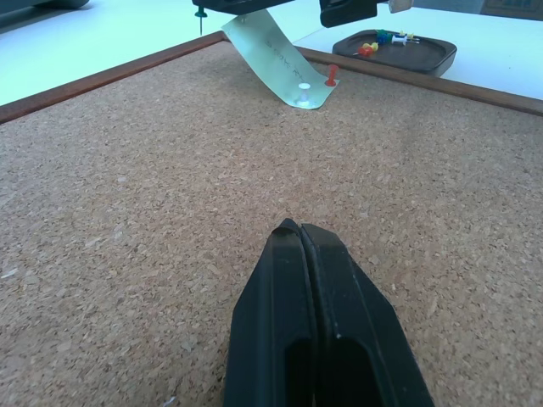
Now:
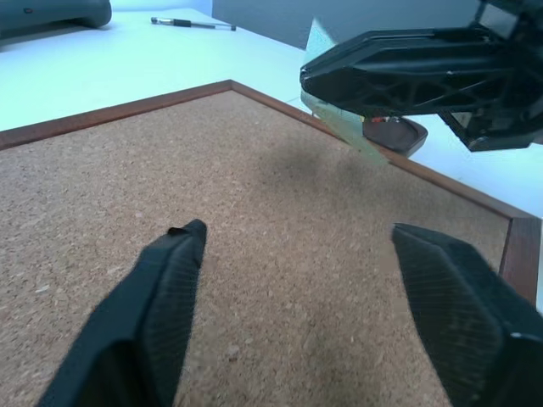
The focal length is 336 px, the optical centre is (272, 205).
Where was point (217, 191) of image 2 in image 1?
[212, 141]
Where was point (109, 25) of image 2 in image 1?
[90, 4]
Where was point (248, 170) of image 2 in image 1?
[246, 115]
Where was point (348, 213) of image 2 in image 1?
[370, 144]
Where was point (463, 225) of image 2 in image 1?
[517, 139]
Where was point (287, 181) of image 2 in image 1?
[293, 120]
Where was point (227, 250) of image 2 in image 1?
[227, 203]
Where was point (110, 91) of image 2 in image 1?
[93, 64]
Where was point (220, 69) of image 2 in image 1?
[211, 25]
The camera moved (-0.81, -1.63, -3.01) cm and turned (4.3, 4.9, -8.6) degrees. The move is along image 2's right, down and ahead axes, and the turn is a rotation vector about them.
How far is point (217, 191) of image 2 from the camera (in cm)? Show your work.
Match in image 1: (212, 141)
Lens distortion: small
Corrected for the turn = (212, 141) rotated by (-4.3, -4.9, 8.6) degrees = (191, 155)
Shift in y = 155 - 191 = -36 px
Pixels from centre = 155 - 205 = -50 px
Depth = (focal length × move down - pixels from centre × move ahead) / shift = (336 × (-1.63) - (-50) × (-3.01)) / (-36) = (-547.68 - 150.5) / (-36) = -698.18 / (-36) = 19.4 cm
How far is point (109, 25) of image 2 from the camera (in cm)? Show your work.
Match in image 1: (90, 4)
Lens distortion: small
Corrected for the turn = (90, 4) rotated by (-4.3, -4.9, 8.6) degrees = (91, 2)
Shift in y = 2 - 25 = -23 px
Pixels from centre = 2 - 205 = -203 px
Depth = (focal length × move down - pixels from centre × move ahead) / shift = (336 × (-1.63) - (-203) × (-3.01)) / (-23) = (-547.68 - 611.03) / (-23) = -1158.71 / (-23) = 50.4 cm
